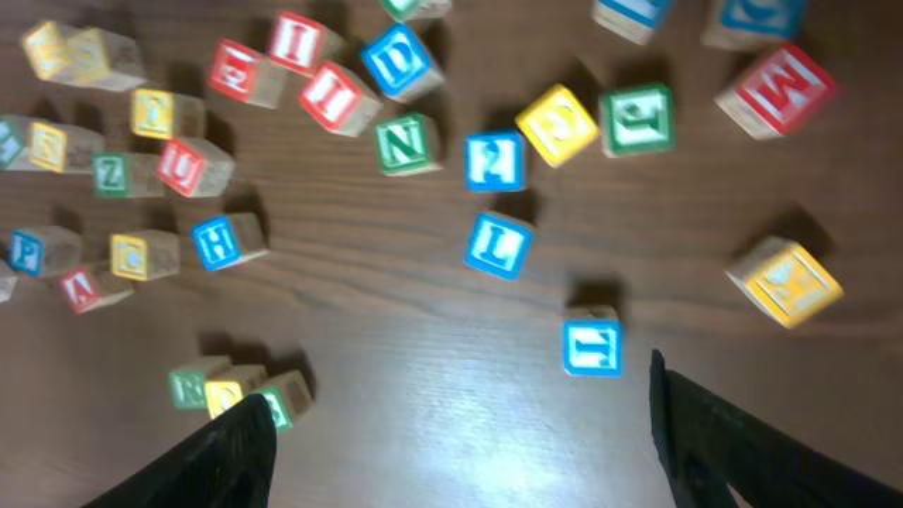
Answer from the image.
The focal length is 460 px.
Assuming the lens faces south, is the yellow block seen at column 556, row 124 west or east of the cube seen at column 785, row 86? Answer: east
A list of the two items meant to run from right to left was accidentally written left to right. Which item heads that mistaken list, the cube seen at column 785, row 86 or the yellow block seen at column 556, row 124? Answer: the yellow block
